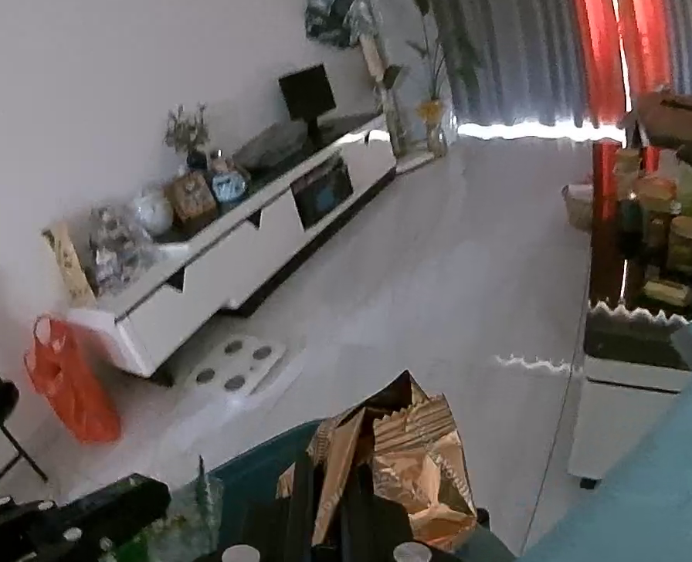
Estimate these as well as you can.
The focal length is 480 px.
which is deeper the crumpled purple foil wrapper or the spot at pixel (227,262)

I can't spot any crumpled purple foil wrapper.

